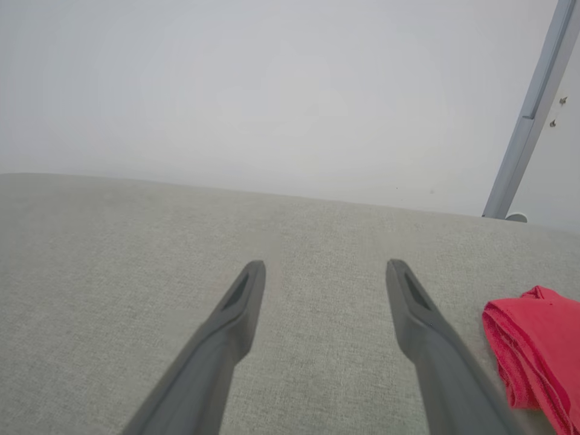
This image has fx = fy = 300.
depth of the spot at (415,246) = 317 millimetres
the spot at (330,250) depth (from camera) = 316 millimetres
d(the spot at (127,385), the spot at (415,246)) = 284 millimetres
